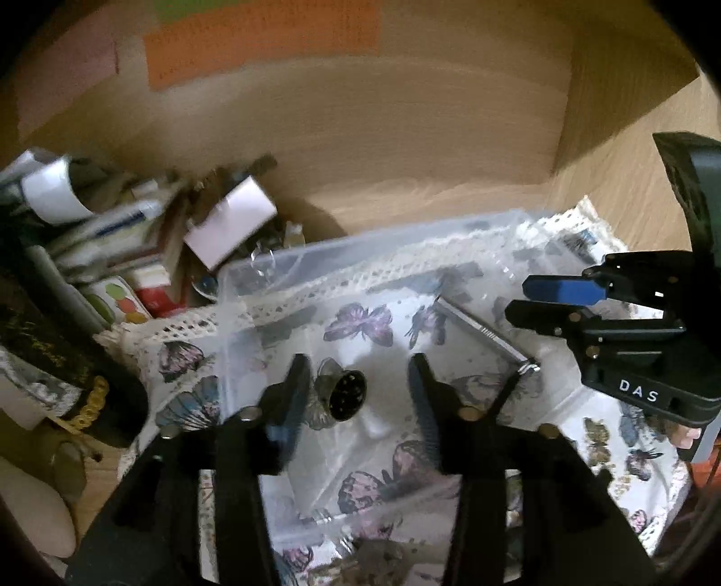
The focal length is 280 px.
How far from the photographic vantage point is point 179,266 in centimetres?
17.8

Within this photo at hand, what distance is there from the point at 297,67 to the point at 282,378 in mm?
256

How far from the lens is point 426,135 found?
0.263 metres

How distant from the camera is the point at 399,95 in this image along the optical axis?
0.222 m

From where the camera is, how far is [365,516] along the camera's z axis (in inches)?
4.85

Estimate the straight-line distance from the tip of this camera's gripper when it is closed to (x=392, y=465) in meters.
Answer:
0.077

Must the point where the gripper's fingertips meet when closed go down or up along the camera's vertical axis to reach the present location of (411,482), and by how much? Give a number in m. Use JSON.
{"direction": "down", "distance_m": 0.082}

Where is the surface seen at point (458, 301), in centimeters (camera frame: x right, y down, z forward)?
(8.9, 0.9, 24.2)

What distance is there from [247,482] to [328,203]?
0.273 metres

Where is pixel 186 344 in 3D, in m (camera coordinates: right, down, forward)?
(-0.136, 0.042, 0.183)

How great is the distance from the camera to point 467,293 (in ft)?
0.816

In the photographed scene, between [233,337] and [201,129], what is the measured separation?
0.613 ft

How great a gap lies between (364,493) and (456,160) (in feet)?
1.124

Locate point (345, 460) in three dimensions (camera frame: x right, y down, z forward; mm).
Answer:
(-9, 105, 149)

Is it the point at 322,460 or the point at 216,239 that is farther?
the point at 216,239

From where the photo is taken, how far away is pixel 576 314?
0.111 metres

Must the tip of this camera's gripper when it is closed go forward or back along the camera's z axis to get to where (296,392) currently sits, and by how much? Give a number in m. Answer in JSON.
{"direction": "back", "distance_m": 0.037}

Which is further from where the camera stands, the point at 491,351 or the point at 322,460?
the point at 491,351

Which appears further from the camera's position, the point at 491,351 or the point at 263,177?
the point at 263,177

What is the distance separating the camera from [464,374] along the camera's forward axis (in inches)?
7.49

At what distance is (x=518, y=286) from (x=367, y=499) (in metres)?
0.238

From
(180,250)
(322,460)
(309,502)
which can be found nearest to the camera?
(309,502)

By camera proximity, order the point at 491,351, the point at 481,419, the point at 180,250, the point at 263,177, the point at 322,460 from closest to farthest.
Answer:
the point at 481,419, the point at 322,460, the point at 180,250, the point at 491,351, the point at 263,177

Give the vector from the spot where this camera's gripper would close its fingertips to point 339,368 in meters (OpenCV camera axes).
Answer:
(-0.015, 0.022, 0.066)

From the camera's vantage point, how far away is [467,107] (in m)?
0.248

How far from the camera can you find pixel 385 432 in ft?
0.531

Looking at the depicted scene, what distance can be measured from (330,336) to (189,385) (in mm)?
120
